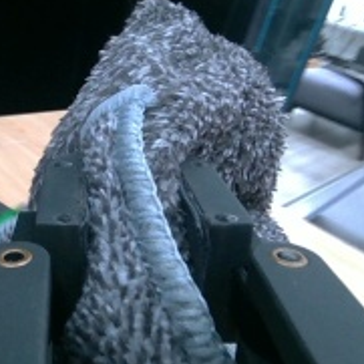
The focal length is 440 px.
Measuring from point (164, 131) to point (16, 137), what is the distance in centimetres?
47.6

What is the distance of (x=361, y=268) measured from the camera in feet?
1.635

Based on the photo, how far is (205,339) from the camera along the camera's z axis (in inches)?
2.89

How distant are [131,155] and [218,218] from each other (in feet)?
0.067

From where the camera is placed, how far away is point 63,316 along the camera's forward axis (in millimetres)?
74

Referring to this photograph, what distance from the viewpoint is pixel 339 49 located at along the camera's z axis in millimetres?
4402

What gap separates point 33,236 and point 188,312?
2.9 cm

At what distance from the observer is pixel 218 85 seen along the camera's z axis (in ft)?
0.376

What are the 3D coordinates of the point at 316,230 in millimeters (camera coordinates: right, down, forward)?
(149, 54, 544)

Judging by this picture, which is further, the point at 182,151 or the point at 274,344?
the point at 182,151

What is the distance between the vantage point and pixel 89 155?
0.089 m

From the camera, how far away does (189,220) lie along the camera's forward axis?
85mm

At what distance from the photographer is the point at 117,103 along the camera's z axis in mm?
95

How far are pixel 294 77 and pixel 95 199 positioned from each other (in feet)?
6.633

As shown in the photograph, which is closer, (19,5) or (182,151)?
(182,151)

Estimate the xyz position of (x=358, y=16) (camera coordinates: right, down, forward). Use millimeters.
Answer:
(1558, -1498, 4283)

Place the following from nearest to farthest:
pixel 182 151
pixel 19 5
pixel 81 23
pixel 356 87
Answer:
1. pixel 182 151
2. pixel 19 5
3. pixel 81 23
4. pixel 356 87

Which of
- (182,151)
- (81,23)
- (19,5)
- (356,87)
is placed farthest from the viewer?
(356,87)

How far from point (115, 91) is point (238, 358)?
0.061 m

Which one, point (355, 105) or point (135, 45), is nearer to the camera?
point (135, 45)

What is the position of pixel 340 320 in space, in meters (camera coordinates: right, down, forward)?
(0.020, 0.018, 0.063)

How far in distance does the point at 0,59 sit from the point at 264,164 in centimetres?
107.9

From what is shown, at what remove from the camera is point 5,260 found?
6.6 cm
